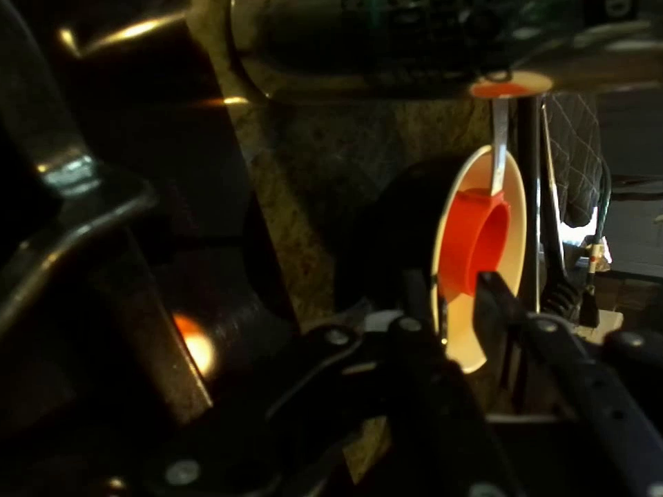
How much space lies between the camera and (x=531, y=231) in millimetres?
407

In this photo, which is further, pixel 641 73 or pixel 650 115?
pixel 650 115

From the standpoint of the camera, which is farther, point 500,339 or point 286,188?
point 286,188

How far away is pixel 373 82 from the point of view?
6.60 inches

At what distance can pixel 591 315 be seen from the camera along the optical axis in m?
0.68

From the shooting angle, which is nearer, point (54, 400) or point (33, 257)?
point (33, 257)

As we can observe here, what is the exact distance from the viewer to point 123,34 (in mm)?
161

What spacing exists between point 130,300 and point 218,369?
72 mm

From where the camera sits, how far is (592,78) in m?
0.13

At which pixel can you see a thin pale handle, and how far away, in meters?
(499, 145), 0.236 meters

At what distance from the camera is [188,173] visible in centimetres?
18.3

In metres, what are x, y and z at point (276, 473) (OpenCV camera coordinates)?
(-0.009, 0.039, 0.087)

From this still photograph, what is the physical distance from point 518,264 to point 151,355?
0.21 metres

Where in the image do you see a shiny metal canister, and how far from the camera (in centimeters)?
[477, 47], 13.6 centimeters

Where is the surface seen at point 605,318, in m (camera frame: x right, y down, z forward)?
(0.377, 0.097, 0.681)

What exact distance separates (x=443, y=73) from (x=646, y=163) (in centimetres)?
190.0

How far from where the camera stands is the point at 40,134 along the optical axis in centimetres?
11.8

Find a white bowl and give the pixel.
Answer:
(464, 337)

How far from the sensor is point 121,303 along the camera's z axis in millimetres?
140

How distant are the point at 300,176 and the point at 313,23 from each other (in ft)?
0.25
